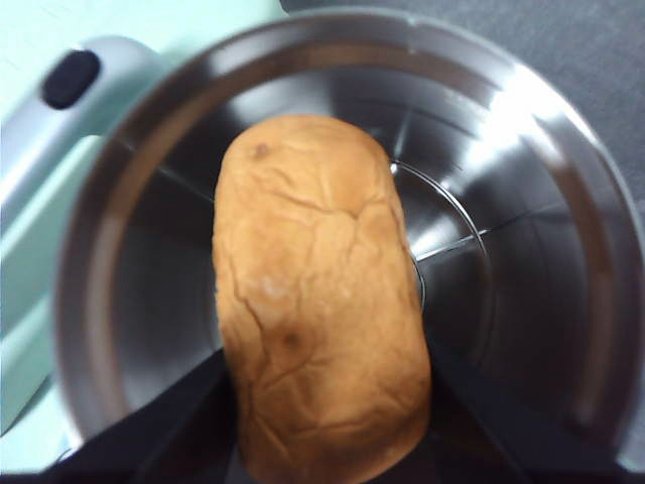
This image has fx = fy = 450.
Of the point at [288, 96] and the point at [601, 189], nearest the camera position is the point at [601, 189].
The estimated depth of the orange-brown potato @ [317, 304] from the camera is 0.092 meters.
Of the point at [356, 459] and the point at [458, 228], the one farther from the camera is the point at [458, 228].
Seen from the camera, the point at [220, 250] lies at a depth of 0.100 meters.
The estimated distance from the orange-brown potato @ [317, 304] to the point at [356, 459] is 0.031 meters.
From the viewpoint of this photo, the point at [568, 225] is 0.123 meters away.
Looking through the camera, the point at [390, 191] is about 0.107 meters away.
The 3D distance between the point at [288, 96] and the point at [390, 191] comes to 0.055 meters.
